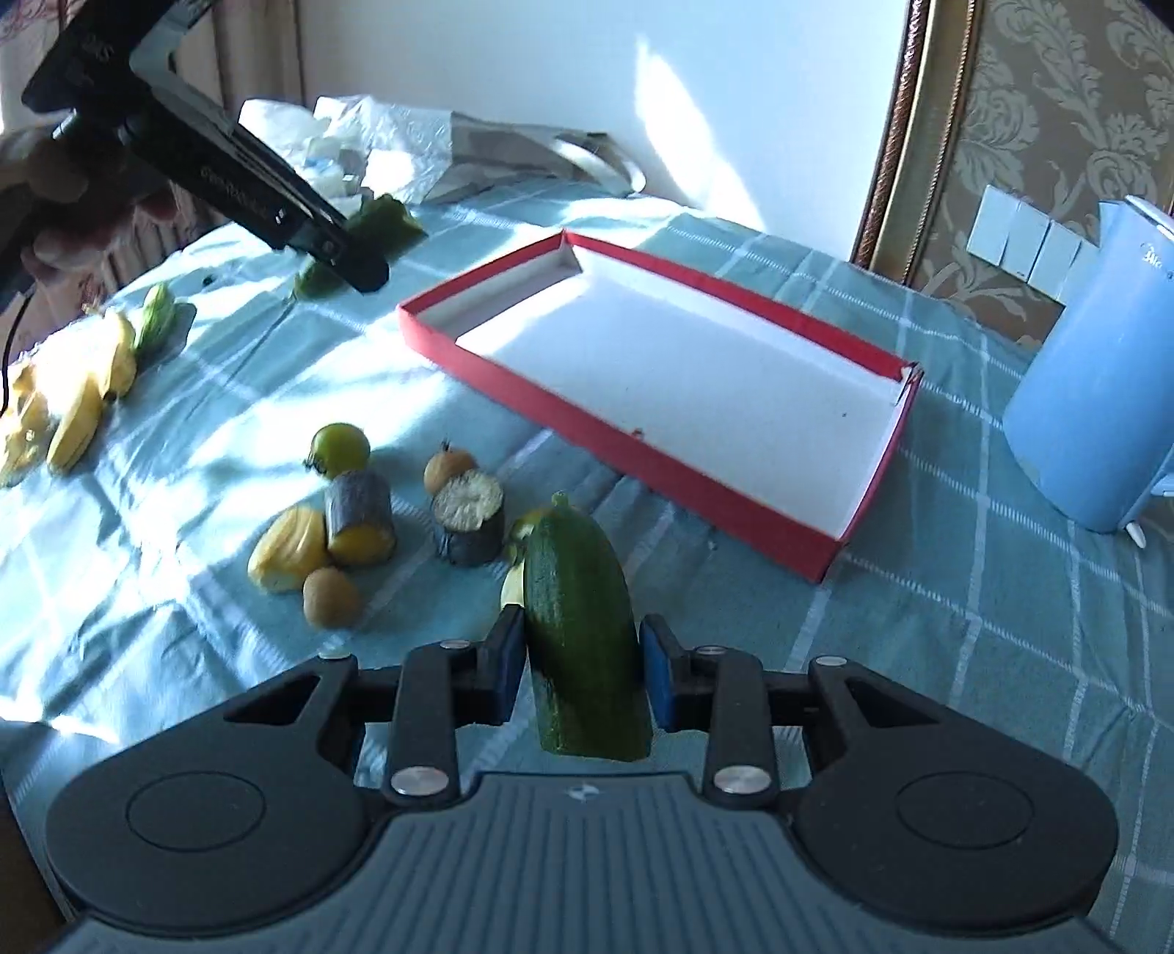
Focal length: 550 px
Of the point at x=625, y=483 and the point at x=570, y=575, the point at x=570, y=575 is higher.
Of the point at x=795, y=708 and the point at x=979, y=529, the point at x=795, y=708 is higher.
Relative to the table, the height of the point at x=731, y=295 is 1.0 inches.
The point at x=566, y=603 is 4.0 inches above the table.
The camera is 8.7 inches above the table.
